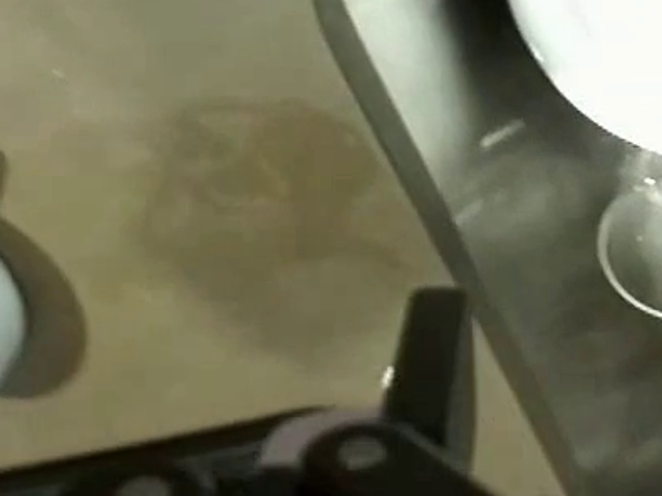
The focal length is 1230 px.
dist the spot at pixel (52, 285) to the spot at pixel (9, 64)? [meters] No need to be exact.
It's about 0.09 meters.

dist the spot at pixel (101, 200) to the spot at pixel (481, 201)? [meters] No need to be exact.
It's about 0.13 meters.

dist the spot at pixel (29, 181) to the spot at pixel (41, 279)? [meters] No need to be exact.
It's about 0.04 meters.

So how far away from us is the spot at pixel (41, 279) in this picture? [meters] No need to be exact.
0.48 meters, roughly.

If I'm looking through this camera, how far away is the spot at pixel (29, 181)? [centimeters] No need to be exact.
Roughly 45 centimeters.

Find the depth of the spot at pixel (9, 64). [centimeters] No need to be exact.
Looks like 43 centimeters.

